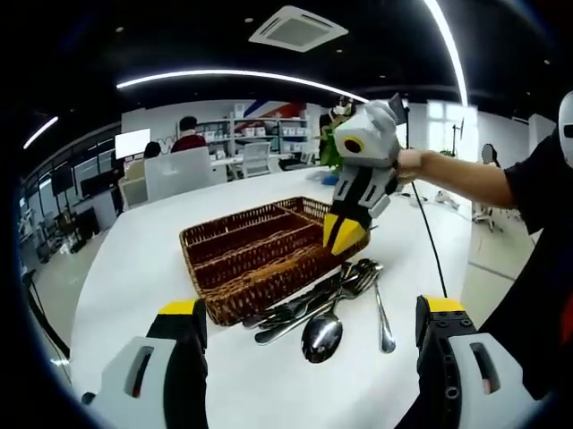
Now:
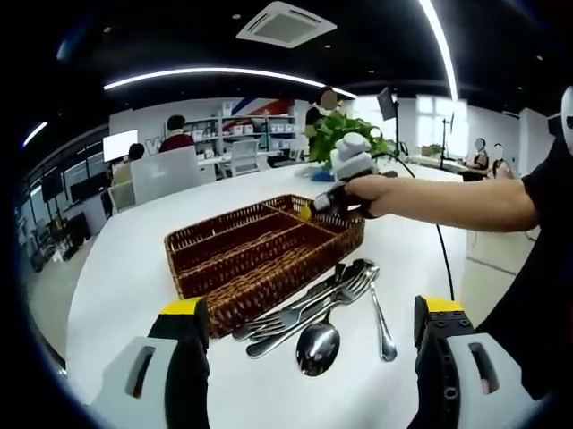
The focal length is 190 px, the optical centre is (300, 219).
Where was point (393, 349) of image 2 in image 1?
[392, 341]
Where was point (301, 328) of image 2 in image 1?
[307, 318]
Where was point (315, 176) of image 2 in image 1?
[326, 180]
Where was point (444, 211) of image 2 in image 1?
moved
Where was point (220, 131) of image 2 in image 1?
[232, 133]
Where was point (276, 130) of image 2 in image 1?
[287, 134]
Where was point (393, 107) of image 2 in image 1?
[404, 113]
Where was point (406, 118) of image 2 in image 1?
[417, 124]
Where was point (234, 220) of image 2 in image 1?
[246, 219]
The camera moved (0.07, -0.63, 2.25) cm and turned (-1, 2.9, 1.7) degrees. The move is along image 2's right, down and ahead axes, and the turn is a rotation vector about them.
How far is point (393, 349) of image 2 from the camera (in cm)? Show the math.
Match in image 1: (392, 341)
Lens distortion: too large to triangulate
Depth by eye ≈ 15.7 cm
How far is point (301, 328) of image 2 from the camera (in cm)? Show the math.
Match in image 1: (307, 318)
Lens distortion: too large to triangulate
Depth by eye ≈ 20.2 cm
